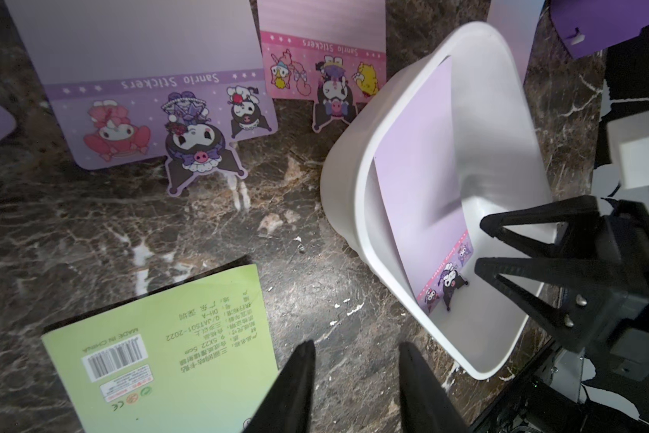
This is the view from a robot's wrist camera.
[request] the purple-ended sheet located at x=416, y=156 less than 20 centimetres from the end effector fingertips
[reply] Yes
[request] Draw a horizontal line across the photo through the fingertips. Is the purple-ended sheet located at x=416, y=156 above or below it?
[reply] Above
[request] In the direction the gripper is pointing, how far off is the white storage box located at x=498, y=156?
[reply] Approximately 16.6 centimetres
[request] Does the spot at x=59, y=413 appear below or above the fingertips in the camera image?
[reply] Below
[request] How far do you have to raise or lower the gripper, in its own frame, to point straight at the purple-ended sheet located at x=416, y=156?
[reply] 2.9 centimetres up
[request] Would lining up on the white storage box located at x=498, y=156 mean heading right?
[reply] Yes
